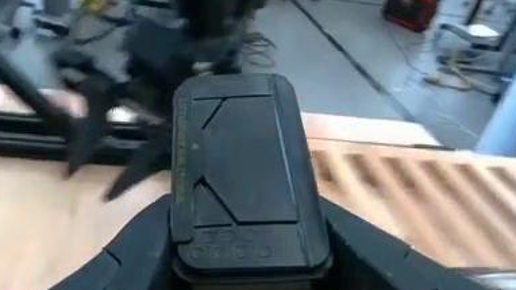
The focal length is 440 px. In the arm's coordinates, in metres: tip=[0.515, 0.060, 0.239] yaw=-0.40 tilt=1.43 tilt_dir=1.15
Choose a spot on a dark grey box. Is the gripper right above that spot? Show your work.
Dark grey box: pixel (246, 184)
Going straight down, the gripper lands at: (239, 214)
Error right in the image ~ -0.003 m
Error up in the image ~ -0.013 m (measured in the arm's xy plane; from this camera angle, the point appears above the landing spot)
Image right, in the arm's axes = (cos(yaw), sin(yaw)) = (cos(-0.40), sin(-0.40)) = (0.921, -0.389)
Image up, in the arm's axes = (-sin(yaw), cos(yaw)) = (0.389, 0.921)
Move = error right * image right + error up * image up = -0.003 * (0.921, -0.389) + (-0.013) * (0.389, 0.921) = (-0.008, -0.011) m
Goal = tip + move = (0.515, 0.060) + (-0.008, -0.011) = (0.507, 0.049) m
Distance to move = sqrt((-0.008)**2 + (-0.011)**2) = 0.014 m
Lined up (within 0.02 m)? 0.014 < 0.02, so yes
